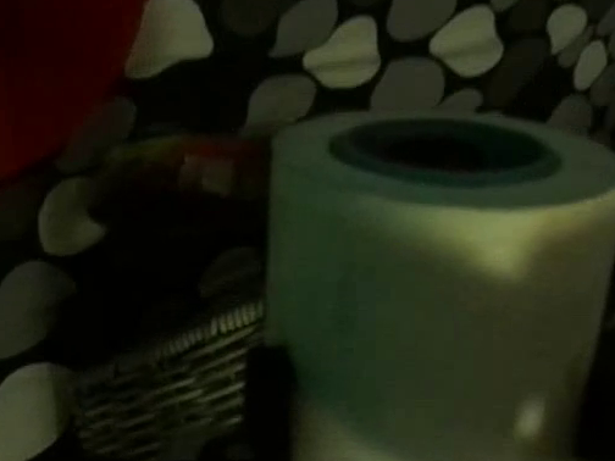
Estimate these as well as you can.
What's the z-distance of point column 566, row 95 from the camera? In inches, please. Number only. -> 24.6
Determine whether point column 378, row 203 or point column 347, row 105 is closer to the camera. -> point column 378, row 203
Order point column 386, row 11 and point column 298, row 270 by distance to the camera: which is closest? -> point column 298, row 270
Point column 92, row 70 is it farther from camera than point column 560, row 123? Return a boolean. -> False
How far from point column 378, row 203 is point column 386, row 11? In inches, please. Number only. -> 13.3
